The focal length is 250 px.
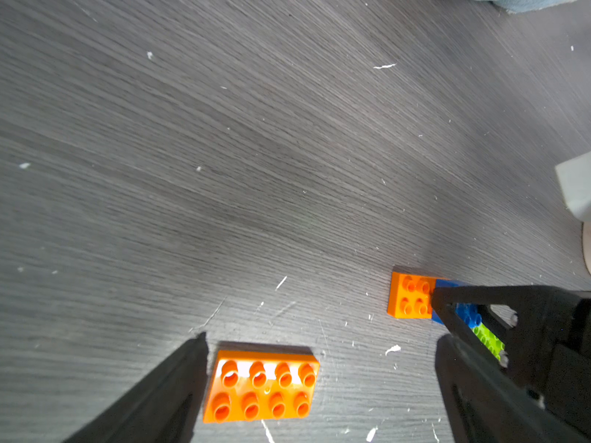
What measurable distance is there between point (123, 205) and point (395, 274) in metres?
0.182

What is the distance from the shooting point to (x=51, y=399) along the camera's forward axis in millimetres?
121

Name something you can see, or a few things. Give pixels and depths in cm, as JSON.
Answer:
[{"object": "loose orange brick", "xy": [262, 385], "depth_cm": 14.6}]

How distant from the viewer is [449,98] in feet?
0.721

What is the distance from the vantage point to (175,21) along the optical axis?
0.135 metres

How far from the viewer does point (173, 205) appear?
0.137 m

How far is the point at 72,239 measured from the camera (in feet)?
0.402

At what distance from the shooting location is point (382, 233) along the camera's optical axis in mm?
191

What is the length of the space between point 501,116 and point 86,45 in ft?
1.162

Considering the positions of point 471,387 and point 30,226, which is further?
point 30,226

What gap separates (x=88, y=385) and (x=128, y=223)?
0.072 m

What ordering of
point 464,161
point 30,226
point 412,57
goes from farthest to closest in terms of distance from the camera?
point 464,161 → point 412,57 → point 30,226

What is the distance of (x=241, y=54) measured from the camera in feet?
0.487

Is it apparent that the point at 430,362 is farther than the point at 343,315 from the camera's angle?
Yes

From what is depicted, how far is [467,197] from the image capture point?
23.2 centimetres

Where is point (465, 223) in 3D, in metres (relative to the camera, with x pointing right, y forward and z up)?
(0.169, 0.232, -0.002)

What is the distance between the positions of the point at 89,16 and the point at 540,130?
0.443 metres

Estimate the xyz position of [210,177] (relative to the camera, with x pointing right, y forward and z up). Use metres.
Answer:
(-0.047, 0.144, 0.024)
